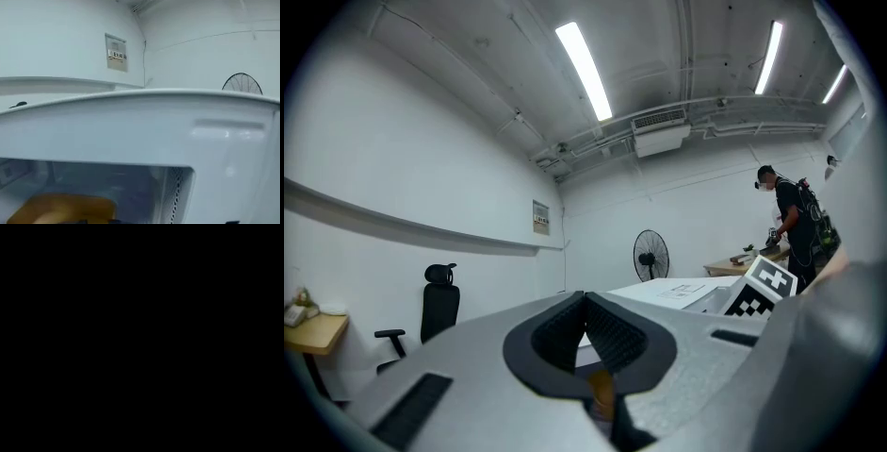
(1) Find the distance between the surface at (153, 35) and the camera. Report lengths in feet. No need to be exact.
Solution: 9 ft.
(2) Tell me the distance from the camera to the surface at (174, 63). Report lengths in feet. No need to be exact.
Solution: 8 ft.
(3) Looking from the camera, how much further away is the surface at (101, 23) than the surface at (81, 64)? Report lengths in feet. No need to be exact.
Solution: 1 ft.
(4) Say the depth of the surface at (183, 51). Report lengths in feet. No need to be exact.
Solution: 8 ft.
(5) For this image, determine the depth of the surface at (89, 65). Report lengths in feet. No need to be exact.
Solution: 6 ft.
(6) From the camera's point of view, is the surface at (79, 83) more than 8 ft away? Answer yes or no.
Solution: No.
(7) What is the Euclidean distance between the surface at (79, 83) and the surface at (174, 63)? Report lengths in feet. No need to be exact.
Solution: 5 ft.
